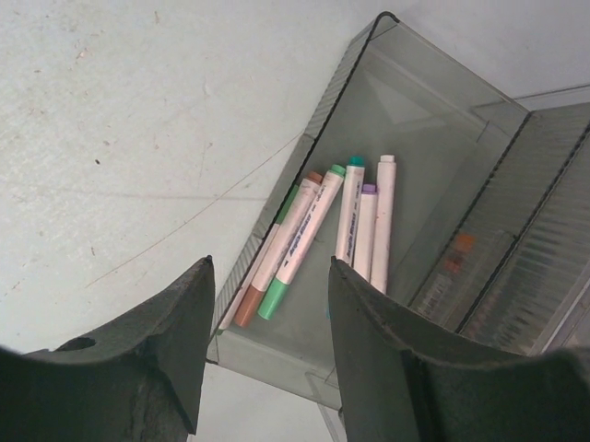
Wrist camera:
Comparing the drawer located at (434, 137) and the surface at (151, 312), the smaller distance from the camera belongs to the surface at (151, 312).
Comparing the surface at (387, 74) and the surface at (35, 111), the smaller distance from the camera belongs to the surface at (35, 111).
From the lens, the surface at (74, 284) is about 27 cm away.
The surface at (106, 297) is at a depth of 28 cm.
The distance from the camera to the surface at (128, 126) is 26 cm.
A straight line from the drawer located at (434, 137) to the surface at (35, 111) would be 28 cm long.
